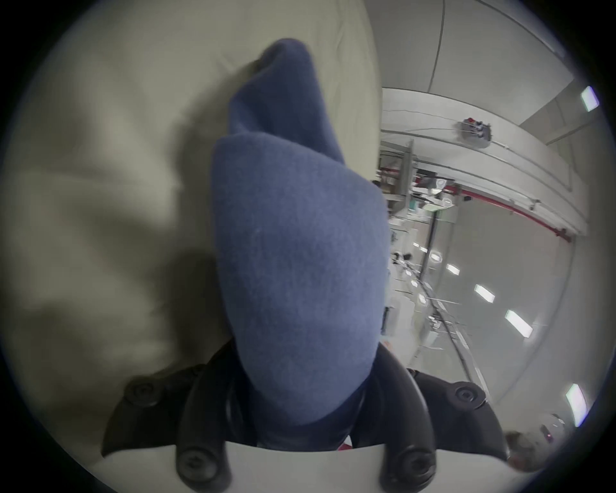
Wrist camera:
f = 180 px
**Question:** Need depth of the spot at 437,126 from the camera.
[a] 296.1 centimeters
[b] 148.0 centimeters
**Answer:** b

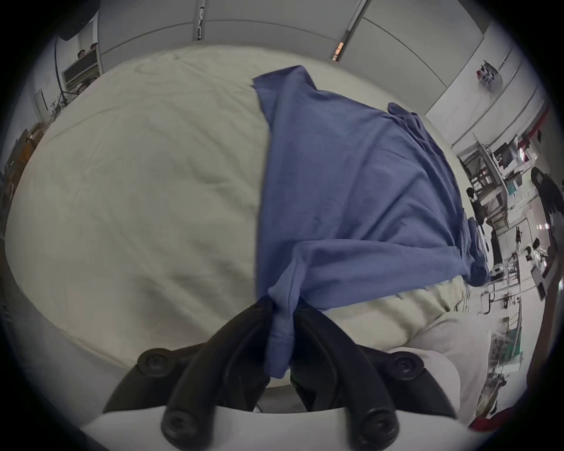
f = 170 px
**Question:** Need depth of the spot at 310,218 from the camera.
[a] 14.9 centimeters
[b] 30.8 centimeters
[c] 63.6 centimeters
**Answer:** a

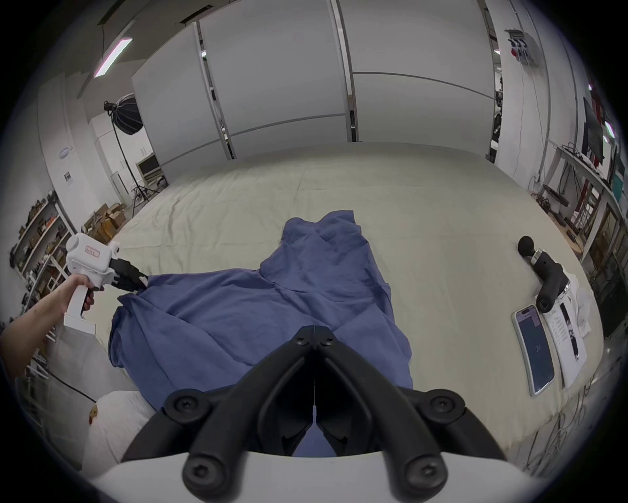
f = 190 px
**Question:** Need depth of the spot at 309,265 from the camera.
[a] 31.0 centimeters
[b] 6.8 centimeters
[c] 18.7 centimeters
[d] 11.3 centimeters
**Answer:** a

